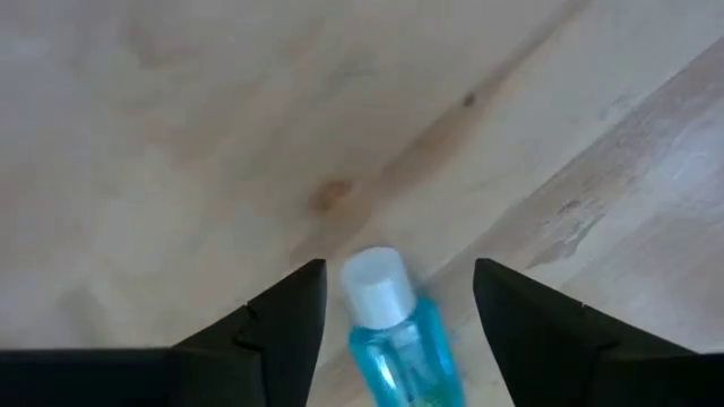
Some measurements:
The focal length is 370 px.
Question: Judging from the image, how far is the point at (224, 111) from the point at (358, 68) (cm)?
Answer: 4.4

Question: How much distance lies between the point at (361, 384) and the point at (651, 144), point to point (cm)?
Answer: 15.7

Question: How far is the point at (287, 388) from me, looking through this camera (cm)?
Answer: 7.2

Question: Does the camera see the point at (588, 44) from a shorter distance than the point at (361, 384)?
Answer: yep

Question: What's the range from the camera to the point at (148, 379) (cm)?
Answer: 3.6

